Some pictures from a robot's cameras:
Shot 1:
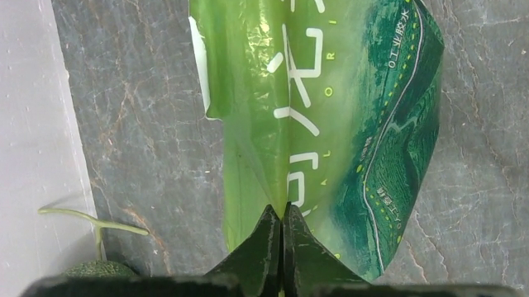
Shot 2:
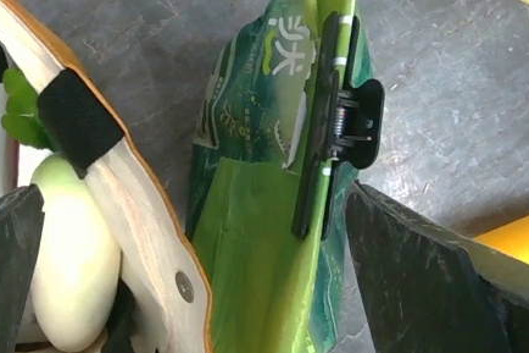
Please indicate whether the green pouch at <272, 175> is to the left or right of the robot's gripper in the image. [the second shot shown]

right

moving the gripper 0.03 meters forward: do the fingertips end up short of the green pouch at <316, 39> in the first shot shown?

yes

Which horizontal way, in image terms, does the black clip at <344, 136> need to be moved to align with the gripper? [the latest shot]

left

